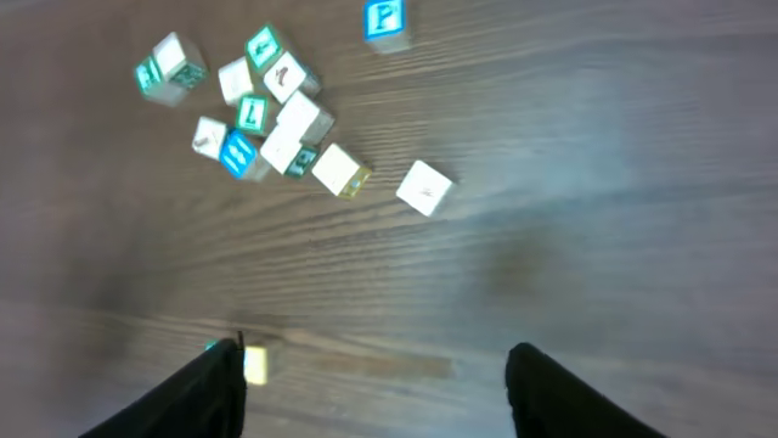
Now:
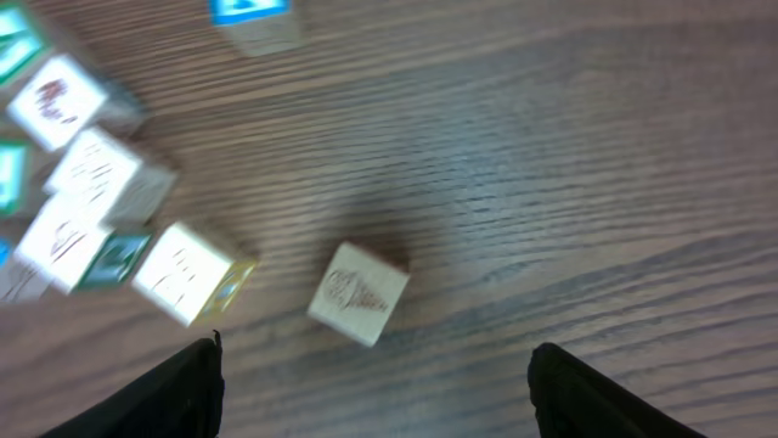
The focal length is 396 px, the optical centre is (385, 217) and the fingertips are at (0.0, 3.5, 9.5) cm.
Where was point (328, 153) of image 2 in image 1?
[418, 113]
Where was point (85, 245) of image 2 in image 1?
[290, 151]
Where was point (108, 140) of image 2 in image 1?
[306, 98]
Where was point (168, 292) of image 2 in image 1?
[326, 179]
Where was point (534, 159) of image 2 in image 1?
[542, 124]
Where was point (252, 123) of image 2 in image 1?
[377, 93]
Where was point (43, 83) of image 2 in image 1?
[279, 68]
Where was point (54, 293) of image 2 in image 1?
[270, 177]
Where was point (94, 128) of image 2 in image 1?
[298, 91]
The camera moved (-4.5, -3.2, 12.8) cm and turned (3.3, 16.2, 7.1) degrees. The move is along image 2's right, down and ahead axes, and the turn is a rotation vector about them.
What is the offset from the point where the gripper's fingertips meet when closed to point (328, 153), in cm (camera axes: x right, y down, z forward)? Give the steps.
Match in image 1: (418, 113)
Lens distortion: small
Without the rotation = (418, 113) rotated by (-3.3, -16.2, -7.1) degrees = (294, 139)
Disparity in x = 294 − 328 = -34 px
Pixels from centre = 294 − 385 = -91 px
Depth = (focal length × move right − pixels from centre × move ahead) ÷ disparity = (396 × (-4.5) − (-91) × 12.8) ÷ (-34) = (-1782 − (-1164.8)) ÷ (-34) = -617.2 ÷ (-34) = 18.2 cm
Right of the camera = (x − centre x) × depth ÷ focal length = (328 − 385) × 18.2 ÷ 396 = -2.6 cm
Down from the camera = (y − centre y) × depth ÷ focal length = (153 − 217) × 18.2 ÷ 396 = -2.9 cm
From the fingertips = (right, down, depth) − fingertips = (-2.6, -2.9, 18.2) − (0.0, 3.5, 9.5) = (-2.6, -6.4, 8.7) cm
Between the fingers? no
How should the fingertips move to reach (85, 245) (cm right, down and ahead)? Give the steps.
Match in image 1: (290, 151)
Lens distortion: too large to triangulate
Depth ≈ 16.0 cm
Right of the camera ≈ -12.3 cm
Down from the camera ≈ 1.1 cm
From the fingertips = (right, down, depth) − fingertips = (-12.3, 1.1, 16.0) − (0.0, 3.5, 9.5) = (-12.3, -2.4, 6.5) cm
Between the fingers? no
